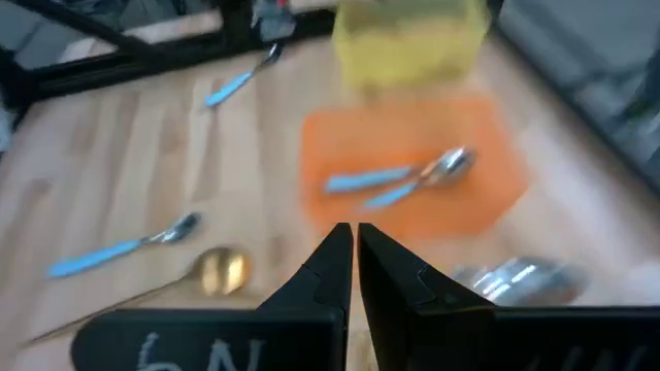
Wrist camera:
(1) So how far away from us is point (559, 285) in this picture? Reply in plain English.
Solution: Close to 248mm.
(2) Which object has the greater depth, point (154, 150) or point (462, 351)? Reply in plain English.
Solution: Point (154, 150), I'd say.
(3) Camera distance of point (433, 66)? Reply in plain English.
Solution: Somewhere near 436mm.
(4) What's the straight distance from point (154, 150) over to point (433, 66)? Reply in plain English.
Solution: My estimate is 380mm.
(5) Estimate depth: point (583, 136). Reply in plain English.
Solution: 363mm or so.
